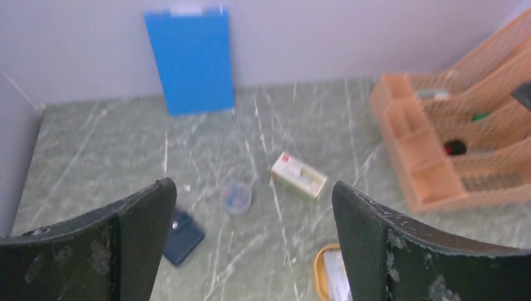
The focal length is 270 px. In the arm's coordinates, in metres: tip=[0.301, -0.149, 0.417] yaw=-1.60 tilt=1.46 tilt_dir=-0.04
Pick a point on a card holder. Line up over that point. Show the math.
Card holder: pixel (185, 237)
Going straight down, the gripper lands at: (238, 282)
Offset right in the image ≈ -0.104 m
Offset up in the image ≈ 0.071 m
Image right, in the arm's axes = (cos(yaw), sin(yaw)) = (cos(-1.60), sin(-1.60)) = (-0.029, -1.000)
Image up, in the arm's axes = (-sin(yaw), cos(yaw)) = (1.000, -0.029)
Move = offset right · image right + offset up · image up = -0.104 · (-0.029, -1.000) + 0.071 · (1.000, -0.029) = (0.074, 0.102) m
New position = tip + move = (0.301, -0.149) + (0.074, 0.102) = (0.375, -0.047) m
Distance to move = √(0.074² + 0.102²) = 0.126 m
Lined up before moving (within 0.02 m)? 0.126 ≥ 0.02, so no
